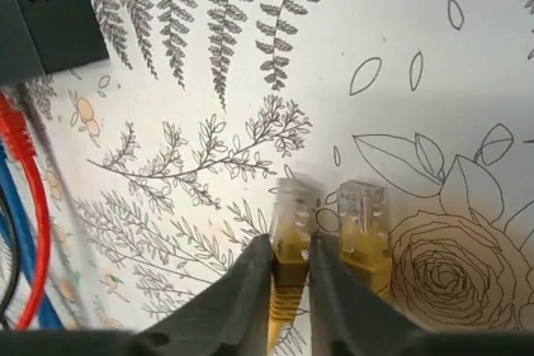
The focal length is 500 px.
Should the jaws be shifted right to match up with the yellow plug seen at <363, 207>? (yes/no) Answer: yes
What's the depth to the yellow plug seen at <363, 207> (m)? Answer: 0.135 m
